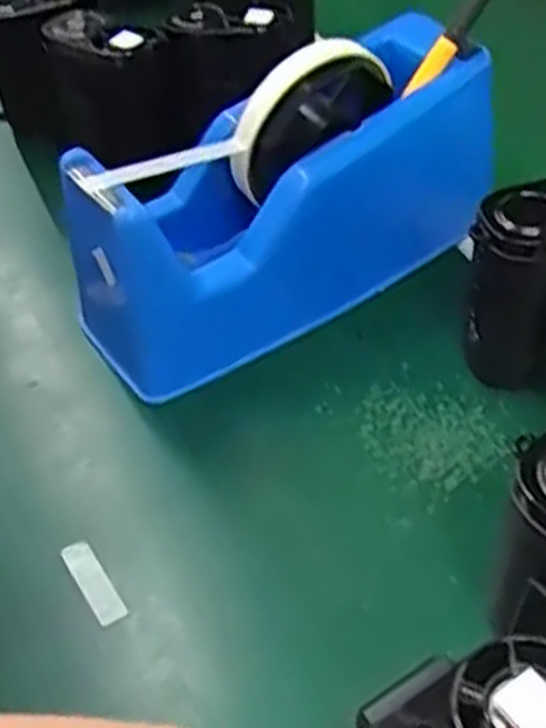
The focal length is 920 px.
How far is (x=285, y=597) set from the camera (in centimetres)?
34.8

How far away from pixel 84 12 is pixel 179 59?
73 mm

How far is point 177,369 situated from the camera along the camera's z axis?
398mm

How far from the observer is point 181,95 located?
1.613 ft

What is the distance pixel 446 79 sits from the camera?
16.02 inches

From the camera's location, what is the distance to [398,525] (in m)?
0.355

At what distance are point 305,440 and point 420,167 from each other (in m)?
0.136

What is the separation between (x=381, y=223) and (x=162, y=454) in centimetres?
14.3

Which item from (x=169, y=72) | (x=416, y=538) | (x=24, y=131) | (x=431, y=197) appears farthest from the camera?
(x=24, y=131)

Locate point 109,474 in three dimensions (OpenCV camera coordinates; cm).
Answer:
(-6.7, 4.5, 38.4)

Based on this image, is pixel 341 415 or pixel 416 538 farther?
pixel 341 415

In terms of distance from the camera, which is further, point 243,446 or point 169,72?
point 169,72

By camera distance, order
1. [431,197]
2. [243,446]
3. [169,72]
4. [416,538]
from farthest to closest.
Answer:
[169,72], [431,197], [243,446], [416,538]

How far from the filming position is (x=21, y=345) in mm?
426

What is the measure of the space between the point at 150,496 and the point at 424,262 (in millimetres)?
176

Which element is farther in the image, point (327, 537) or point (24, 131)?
point (24, 131)

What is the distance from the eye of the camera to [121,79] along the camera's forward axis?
18.77 inches

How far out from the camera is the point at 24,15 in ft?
1.631

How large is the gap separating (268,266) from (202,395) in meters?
0.063

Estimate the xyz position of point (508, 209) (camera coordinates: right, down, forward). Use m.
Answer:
(0.091, -0.060, 0.351)

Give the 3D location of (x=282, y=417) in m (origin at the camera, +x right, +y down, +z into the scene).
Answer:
(0.004, 0.023, 0.394)

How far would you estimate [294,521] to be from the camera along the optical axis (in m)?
0.365

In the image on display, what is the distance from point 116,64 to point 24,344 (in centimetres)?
15.2
